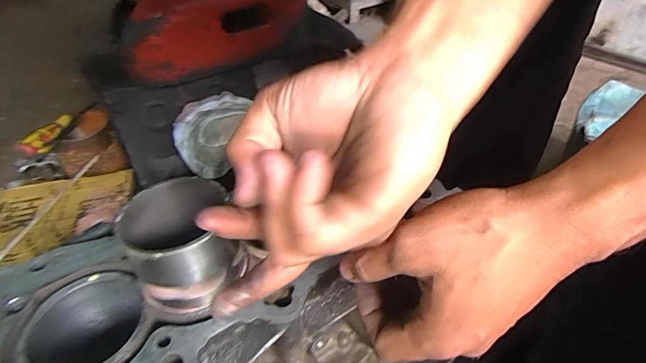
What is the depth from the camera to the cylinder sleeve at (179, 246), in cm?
29.7
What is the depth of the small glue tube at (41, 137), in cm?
61.4
